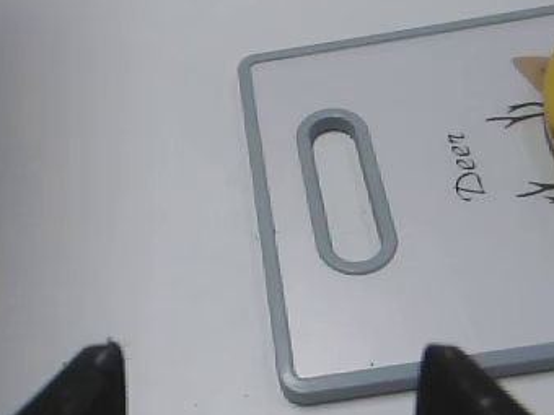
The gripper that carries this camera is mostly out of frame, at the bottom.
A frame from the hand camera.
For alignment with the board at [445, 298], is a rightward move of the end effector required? yes
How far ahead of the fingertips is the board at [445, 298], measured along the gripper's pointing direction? 22.9 cm
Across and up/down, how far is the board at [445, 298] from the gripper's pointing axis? right by 8.5 cm, down by 10.3 cm
